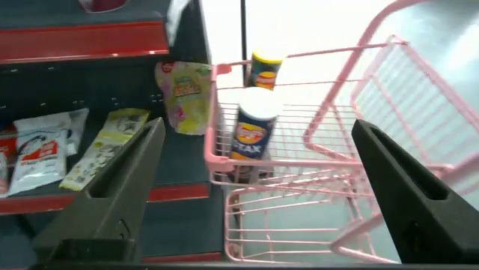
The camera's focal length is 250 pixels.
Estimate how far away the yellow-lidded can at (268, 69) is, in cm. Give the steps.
Actual size ≈ 5.5 cm
Opposite edges: (251, 66), (278, 71)
Size in pixels = √((278 - 251)² + (71 - 66)²) = 27 px
Depth = focal length × actual size / size in pixels = 250 × 5.5 / 27 = 50.9 cm
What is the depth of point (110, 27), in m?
0.319
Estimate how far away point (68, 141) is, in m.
0.694
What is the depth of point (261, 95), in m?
0.391
